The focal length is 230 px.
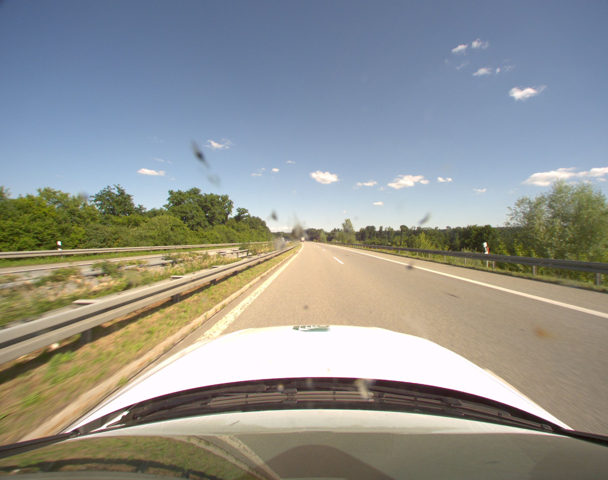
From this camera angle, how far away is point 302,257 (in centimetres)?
1932

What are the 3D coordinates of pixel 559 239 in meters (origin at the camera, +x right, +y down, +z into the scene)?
(13.19, 0.07, 11.94)

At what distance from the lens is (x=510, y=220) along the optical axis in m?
15.9

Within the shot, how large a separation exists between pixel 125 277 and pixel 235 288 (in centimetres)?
298

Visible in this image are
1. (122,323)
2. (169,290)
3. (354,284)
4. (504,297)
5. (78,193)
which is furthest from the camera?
(78,193)

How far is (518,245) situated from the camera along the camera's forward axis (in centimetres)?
1451

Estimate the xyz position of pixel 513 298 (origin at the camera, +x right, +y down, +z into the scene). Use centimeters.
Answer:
(506, 145, 561)

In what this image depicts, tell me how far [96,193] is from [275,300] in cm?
4687

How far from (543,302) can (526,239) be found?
40.7 ft

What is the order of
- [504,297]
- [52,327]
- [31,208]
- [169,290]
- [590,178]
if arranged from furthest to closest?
[31,208] > [590,178] > [504,297] > [169,290] > [52,327]

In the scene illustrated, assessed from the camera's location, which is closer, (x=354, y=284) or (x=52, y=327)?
(x=52, y=327)

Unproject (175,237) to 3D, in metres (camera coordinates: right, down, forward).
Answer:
(-17.84, -0.20, 30.66)

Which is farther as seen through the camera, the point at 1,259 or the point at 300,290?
the point at 1,259

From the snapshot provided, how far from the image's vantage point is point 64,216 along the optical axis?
1722 cm

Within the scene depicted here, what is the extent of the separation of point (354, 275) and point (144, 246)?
984 inches

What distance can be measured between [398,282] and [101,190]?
48.6m

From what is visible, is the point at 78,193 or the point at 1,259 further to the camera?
the point at 78,193

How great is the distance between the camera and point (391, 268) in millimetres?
11692

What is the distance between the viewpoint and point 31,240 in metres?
14.9

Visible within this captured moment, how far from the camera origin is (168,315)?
407cm

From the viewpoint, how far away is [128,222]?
30.0 m

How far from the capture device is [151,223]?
28.1 metres

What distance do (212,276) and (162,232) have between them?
2689 cm
